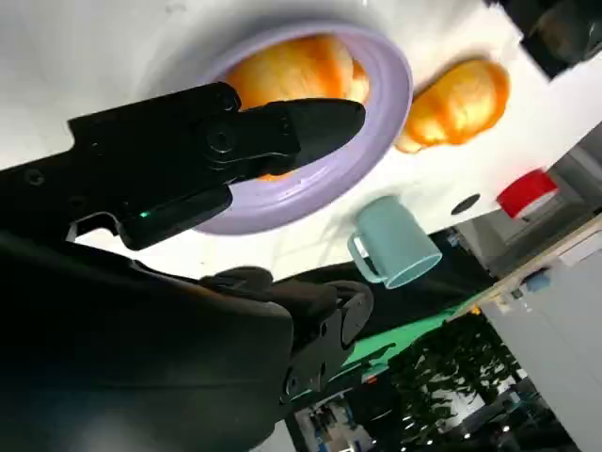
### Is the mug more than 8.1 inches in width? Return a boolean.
false

